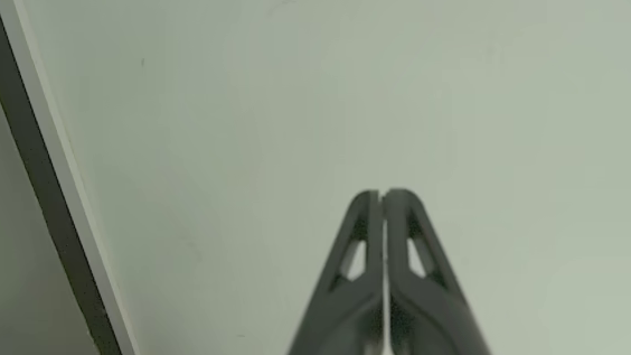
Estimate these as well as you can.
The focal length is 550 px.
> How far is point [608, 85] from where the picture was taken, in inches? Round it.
The depth is 22 in.
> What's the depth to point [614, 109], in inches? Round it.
It's roughly 23 in from the lens.
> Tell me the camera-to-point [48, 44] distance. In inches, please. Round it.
Maybe 25 in.
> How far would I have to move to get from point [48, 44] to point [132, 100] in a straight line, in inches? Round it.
Approximately 4 in.
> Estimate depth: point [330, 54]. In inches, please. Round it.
Depth: 23 in.
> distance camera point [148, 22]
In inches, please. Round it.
24 in.
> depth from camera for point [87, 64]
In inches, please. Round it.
It's 25 in away.
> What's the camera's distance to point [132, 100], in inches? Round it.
Maybe 26 in.
